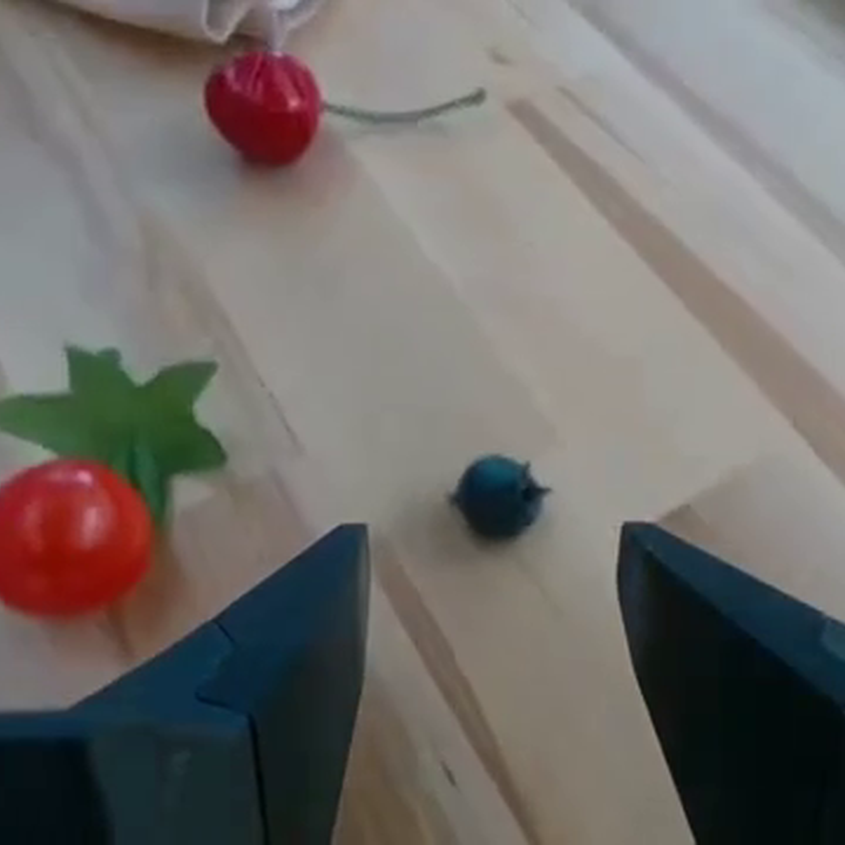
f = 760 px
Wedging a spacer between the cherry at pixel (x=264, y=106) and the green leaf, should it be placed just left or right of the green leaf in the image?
Right
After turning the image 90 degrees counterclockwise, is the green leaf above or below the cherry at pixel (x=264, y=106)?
Below
